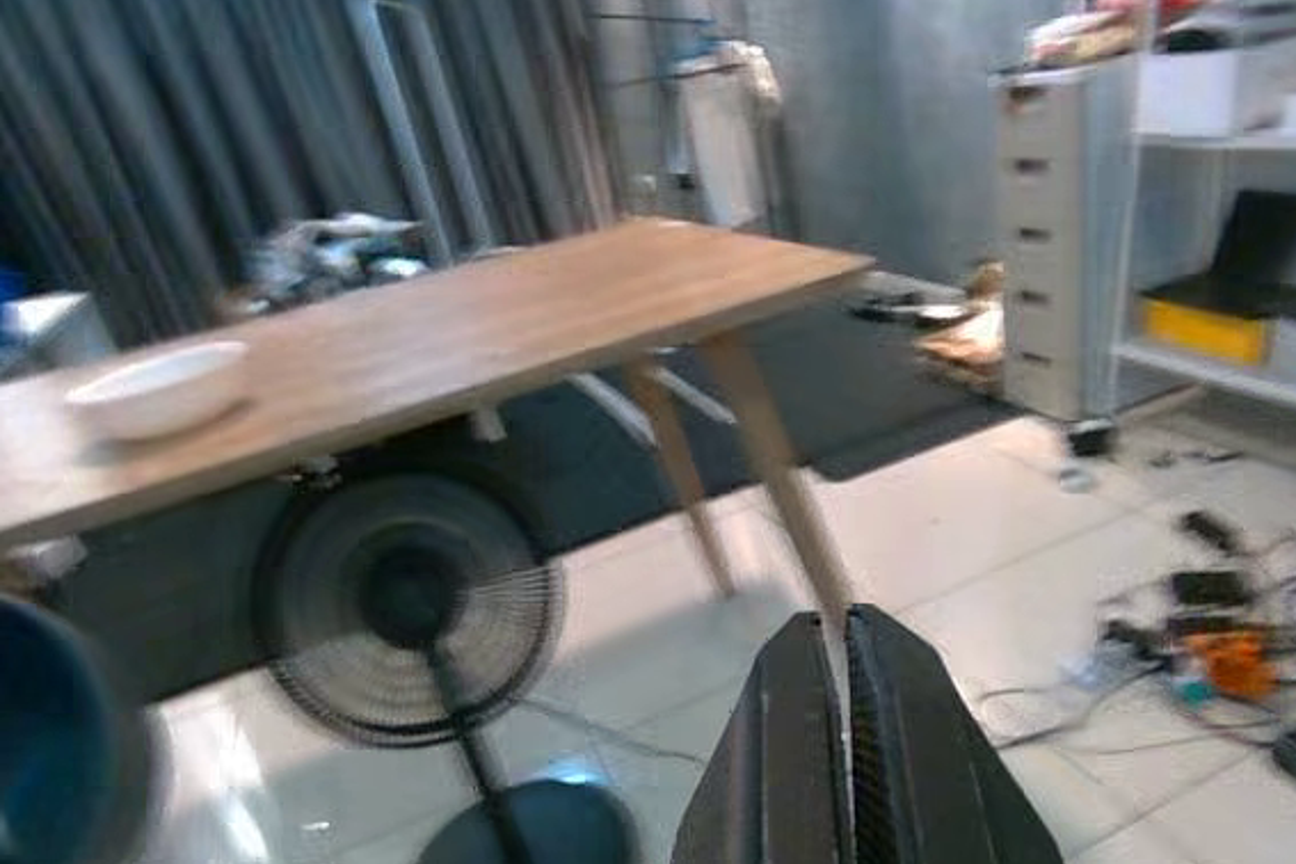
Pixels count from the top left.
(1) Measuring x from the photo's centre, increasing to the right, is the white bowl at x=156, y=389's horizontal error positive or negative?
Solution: Negative
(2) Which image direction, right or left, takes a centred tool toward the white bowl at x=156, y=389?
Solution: Left
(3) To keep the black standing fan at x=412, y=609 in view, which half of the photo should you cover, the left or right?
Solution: Right
